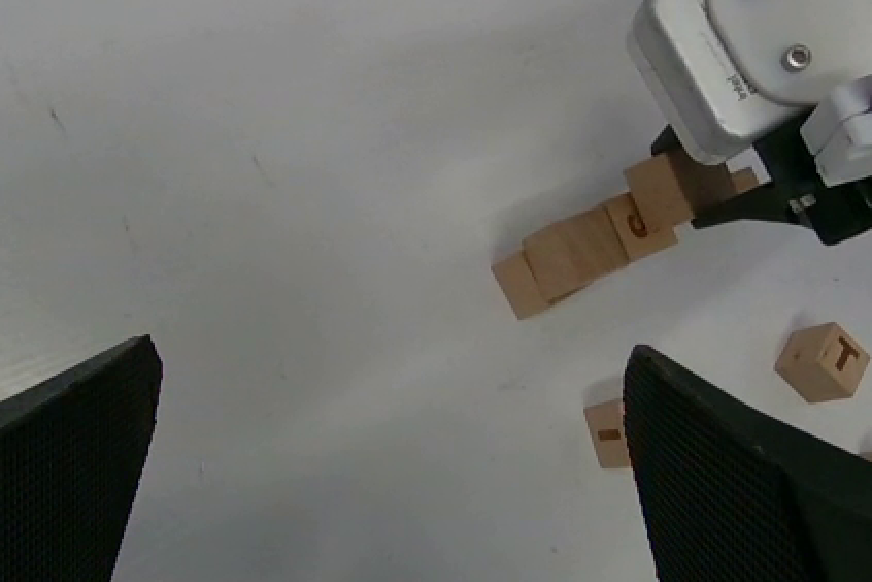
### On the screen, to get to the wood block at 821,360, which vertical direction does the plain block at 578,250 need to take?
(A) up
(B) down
B

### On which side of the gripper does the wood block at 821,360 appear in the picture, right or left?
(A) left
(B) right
B

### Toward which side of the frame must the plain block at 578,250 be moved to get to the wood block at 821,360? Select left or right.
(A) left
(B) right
B

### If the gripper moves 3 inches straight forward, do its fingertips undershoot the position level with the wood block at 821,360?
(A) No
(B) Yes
B

